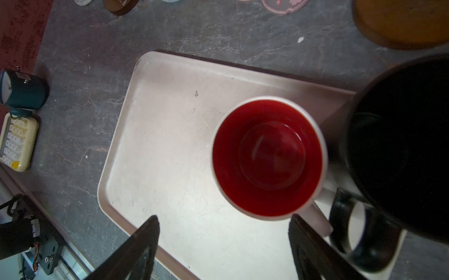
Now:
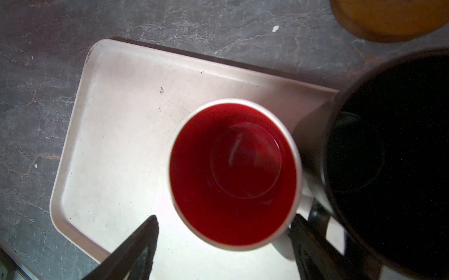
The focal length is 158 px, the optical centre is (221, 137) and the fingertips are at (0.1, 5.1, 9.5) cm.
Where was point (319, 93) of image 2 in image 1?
[340, 95]
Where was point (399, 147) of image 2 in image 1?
[421, 144]
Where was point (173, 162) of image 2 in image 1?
[215, 152]
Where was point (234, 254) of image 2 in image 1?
[258, 242]
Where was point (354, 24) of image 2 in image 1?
[376, 34]
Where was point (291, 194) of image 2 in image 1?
[314, 183]
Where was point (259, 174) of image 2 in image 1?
[284, 167]
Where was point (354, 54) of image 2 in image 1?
[376, 61]
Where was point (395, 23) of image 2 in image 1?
[417, 33]
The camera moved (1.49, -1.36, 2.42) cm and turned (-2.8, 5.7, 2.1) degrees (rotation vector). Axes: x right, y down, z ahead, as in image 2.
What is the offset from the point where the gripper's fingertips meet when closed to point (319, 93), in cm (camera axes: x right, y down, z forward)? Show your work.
Match in image 1: (340, 95)
Lens distortion: small
Corrected for the turn = (340, 95) rotated by (2.8, -5.7, -2.1) degrees = (317, 86)
Parallax in y = 86 − 93 = -7 px, too small to triangulate
Estimated depth ≈ 15.0 cm
Right of the camera ≈ 9.3 cm
Down from the camera ≈ -3.9 cm
Offset = (right, down, depth) − fingertips = (9.3, -3.9, 15.0) − (0.1, 5.1, 9.5) = (9.2, -9.0, 5.5) cm
Would closing now pinch that exact spot? no
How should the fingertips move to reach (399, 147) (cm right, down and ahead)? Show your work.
Match in image 1: (421, 144)
Lens distortion: small
Corrected for the turn = (421, 144) rotated by (2.8, -5.7, -2.1) degrees = (385, 130)
Parallax in y = 130 − 147 = -17 px
Pixels from centre = 130 − 137 = -7 px
Depth = (focal length × move down − pixels from centre × move ahead) / parallax = (158 × (-1.36) − (-7) × 2.42) / (-17) = (-214.88 − (-16.94)) / (-17) = -197.94 / (-17) = 11.6 cm
Right of the camera = (x − centre x) × depth / focal length = (399 − 221) × 11.6 / 158 = 13.1 cm
Down from the camera = (y − centre y) × depth / focal length = (147 − 137) × 11.6 / 158 = 0.7 cm
Offset = (right, down, depth) − fingertips = (13.1, 0.7, 11.6) − (0.1, 5.1, 9.5) = (13.0, -4.4, 2.1) cm
Would closing now pinch that exact spot? no
